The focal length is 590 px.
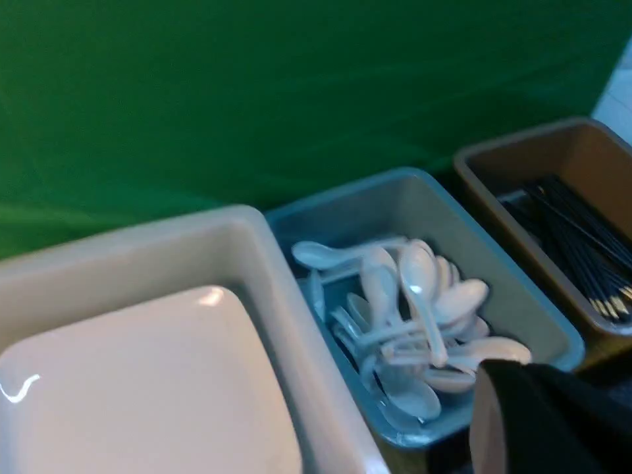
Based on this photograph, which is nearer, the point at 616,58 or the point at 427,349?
the point at 427,349

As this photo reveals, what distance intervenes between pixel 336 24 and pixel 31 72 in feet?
0.802

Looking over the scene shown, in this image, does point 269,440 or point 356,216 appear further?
point 356,216

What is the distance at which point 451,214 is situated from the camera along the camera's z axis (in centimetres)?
68.2

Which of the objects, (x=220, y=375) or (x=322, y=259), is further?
(x=322, y=259)

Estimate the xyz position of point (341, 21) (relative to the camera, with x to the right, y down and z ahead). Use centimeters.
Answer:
(2.1, -18.3, 50.9)

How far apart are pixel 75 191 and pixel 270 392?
24.5 centimetres

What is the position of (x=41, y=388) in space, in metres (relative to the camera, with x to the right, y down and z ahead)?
(-0.242, 0.133, 0.517)

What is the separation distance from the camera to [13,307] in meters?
0.521

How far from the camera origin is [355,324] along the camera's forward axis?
0.625 meters

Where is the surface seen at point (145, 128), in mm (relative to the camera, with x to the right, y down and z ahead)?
(-142, -90, 493)

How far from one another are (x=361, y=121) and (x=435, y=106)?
9.5 centimetres

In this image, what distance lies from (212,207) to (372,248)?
7.67 inches

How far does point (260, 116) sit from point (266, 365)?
0.229 m

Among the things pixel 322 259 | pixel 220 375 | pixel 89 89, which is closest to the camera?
pixel 89 89

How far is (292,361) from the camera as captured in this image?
20.27 inches

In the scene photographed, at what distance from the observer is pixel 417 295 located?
2.096 ft

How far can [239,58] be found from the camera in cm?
48.6

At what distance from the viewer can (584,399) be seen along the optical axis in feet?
0.325

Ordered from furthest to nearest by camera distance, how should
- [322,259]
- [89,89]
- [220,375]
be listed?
[322,259] > [220,375] > [89,89]

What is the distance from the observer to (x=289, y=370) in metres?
0.523

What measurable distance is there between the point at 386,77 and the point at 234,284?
0.258 meters

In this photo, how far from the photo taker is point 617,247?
747mm
